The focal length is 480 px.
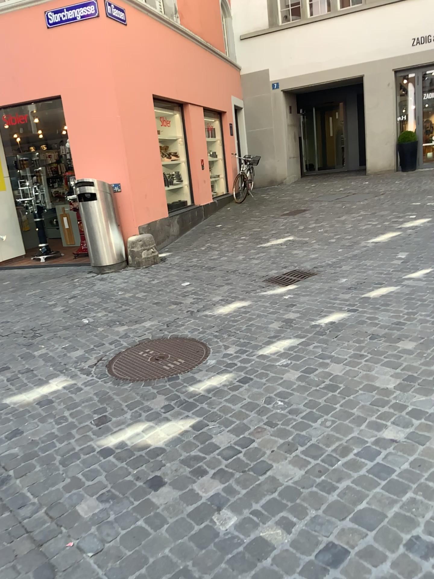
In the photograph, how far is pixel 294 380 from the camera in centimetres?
288

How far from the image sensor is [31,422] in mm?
2830

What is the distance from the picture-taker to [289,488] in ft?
6.48

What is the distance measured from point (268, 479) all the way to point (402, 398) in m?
0.90

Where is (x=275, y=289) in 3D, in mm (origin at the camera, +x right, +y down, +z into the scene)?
(575, 17, 4781)

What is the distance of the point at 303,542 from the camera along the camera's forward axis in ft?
5.57

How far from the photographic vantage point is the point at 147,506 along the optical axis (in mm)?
1996

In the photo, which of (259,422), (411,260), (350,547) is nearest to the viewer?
(350,547)

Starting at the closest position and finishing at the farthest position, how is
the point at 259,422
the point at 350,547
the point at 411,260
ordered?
the point at 350,547 → the point at 259,422 → the point at 411,260

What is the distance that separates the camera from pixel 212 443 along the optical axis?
2.38 m

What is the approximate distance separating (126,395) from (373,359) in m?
1.54

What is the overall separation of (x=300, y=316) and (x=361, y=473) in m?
2.01

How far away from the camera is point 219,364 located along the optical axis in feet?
10.7

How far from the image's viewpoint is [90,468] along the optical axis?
231 centimetres

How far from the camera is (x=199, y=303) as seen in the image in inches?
186

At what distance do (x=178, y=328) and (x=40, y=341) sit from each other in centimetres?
124

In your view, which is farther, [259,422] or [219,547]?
[259,422]

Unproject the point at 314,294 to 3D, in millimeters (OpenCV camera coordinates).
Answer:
(893, 58, 4461)

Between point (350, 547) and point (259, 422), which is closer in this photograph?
point (350, 547)

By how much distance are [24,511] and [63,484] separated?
0.20m

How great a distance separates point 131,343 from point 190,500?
2011 millimetres

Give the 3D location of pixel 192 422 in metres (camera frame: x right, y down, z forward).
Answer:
(-0.14, 0.73, 2.59)
